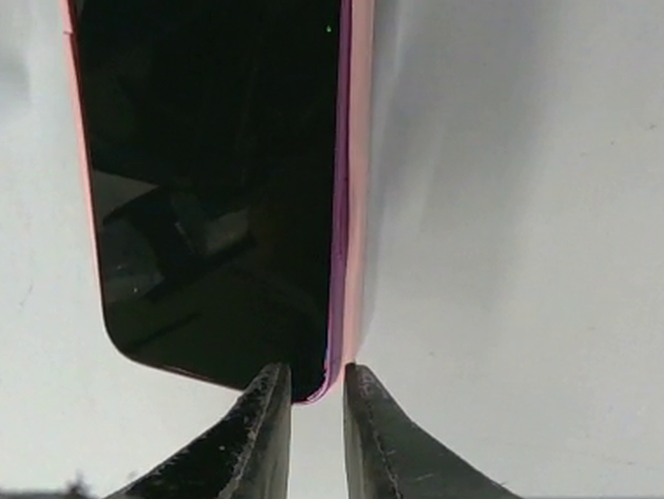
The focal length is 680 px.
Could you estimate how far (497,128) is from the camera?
160 mm

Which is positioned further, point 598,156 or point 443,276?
point 443,276

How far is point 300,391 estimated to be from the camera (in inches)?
7.54

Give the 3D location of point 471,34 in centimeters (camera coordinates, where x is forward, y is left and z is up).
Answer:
(15.5, -3.0, 4.7)

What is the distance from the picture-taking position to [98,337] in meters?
0.220

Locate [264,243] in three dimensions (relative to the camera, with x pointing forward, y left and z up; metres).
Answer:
(0.178, 0.018, 0.002)

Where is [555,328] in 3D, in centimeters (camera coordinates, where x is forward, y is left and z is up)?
(17.0, -5.5, -1.9)

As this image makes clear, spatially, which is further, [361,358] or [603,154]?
[361,358]

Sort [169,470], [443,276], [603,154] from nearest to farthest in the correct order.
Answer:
[169,470]
[603,154]
[443,276]

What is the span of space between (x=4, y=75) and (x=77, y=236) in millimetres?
50

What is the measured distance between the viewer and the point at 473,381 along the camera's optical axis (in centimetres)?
18.2

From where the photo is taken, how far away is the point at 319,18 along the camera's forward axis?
6.08 inches

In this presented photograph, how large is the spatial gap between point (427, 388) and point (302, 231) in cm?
5.6

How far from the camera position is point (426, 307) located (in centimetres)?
18.0

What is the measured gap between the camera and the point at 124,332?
204mm

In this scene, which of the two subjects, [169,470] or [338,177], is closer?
[169,470]

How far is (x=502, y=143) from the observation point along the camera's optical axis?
16.0cm

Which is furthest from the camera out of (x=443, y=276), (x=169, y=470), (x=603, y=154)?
(x=443, y=276)

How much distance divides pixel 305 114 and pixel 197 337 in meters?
0.073

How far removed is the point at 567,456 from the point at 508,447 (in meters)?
0.015

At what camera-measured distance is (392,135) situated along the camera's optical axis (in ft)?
0.552

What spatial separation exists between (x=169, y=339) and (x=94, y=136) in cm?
6.0

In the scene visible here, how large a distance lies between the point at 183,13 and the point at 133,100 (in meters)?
0.026
